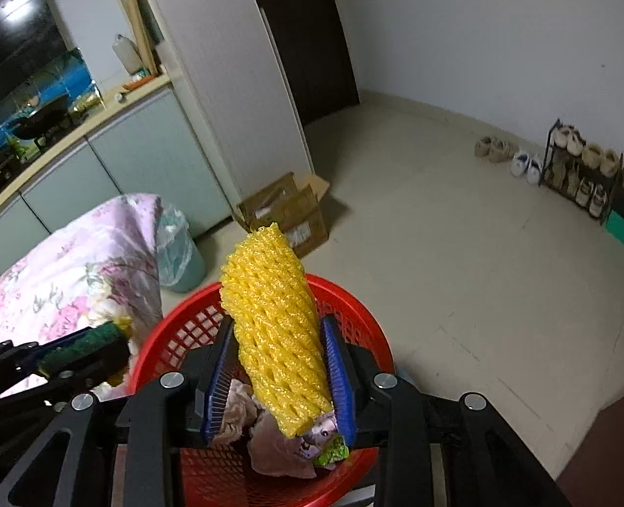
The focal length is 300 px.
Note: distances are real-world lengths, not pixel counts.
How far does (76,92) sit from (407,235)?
1.735 m

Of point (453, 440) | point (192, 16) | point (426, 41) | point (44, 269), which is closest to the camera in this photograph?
point (453, 440)

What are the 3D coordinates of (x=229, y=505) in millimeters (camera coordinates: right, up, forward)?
(-51, -178, 152)

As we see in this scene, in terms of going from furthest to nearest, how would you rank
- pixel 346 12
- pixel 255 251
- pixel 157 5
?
pixel 346 12
pixel 157 5
pixel 255 251

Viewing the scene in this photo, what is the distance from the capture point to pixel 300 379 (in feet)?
0.295

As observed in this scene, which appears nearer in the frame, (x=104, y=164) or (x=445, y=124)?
(x=104, y=164)

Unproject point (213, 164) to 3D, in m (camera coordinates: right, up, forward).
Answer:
(-0.397, 0.364, 1.155)

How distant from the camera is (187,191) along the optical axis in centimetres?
120.3

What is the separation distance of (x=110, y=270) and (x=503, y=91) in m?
1.821

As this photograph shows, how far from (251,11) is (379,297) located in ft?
3.356

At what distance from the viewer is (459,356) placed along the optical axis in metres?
0.787

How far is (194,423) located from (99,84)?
1.733 m

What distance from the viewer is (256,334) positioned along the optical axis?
0.328 feet

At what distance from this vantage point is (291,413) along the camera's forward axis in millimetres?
84

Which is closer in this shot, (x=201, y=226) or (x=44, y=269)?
(x=44, y=269)

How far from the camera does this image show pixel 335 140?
5.847ft

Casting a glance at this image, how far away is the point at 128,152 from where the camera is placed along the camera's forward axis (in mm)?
961

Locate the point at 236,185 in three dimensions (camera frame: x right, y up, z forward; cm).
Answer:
(-26.7, 24.4, 104.2)

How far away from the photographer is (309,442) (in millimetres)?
242

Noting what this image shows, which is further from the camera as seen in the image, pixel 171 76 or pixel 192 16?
pixel 171 76

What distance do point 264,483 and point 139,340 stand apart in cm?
19.6

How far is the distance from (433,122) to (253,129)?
52.09 inches

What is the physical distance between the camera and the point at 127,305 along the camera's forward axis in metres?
0.271
